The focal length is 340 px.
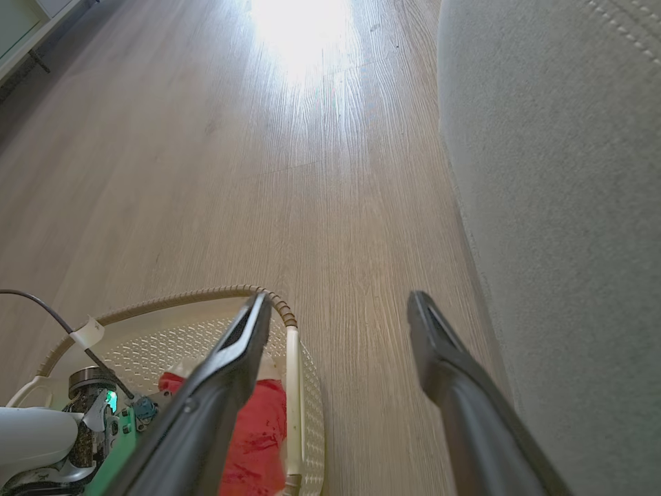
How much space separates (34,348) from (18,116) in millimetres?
1161

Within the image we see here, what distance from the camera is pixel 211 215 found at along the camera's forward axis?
644 millimetres

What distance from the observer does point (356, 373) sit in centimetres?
41.6

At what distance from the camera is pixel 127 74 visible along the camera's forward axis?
1178 mm

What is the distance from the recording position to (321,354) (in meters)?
0.442

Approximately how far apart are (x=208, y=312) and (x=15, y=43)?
1.499m

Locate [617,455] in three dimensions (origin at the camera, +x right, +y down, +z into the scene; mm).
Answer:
(121, 88, 138)

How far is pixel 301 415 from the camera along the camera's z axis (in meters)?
0.255

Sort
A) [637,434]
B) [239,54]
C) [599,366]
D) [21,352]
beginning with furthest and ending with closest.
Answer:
[239,54]
[21,352]
[599,366]
[637,434]

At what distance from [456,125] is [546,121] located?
0.565 feet

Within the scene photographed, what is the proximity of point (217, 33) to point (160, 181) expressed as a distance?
712mm

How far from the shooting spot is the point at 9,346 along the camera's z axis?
2.012 feet

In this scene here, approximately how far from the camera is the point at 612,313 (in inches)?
5.37

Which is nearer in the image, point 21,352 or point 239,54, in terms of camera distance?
point 21,352

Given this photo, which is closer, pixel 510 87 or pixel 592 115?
pixel 592 115

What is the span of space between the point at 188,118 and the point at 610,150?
3.058 ft

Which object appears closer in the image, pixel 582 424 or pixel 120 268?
pixel 582 424

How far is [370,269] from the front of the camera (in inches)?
19.37

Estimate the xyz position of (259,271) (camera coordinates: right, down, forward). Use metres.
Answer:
(-0.112, 0.038, 0.541)

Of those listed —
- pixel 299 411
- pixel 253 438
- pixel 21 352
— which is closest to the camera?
pixel 299 411

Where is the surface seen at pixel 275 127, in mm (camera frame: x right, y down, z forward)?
(-121, -262, 749)

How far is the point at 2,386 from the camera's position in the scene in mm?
566

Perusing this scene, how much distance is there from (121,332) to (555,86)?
40.9 cm
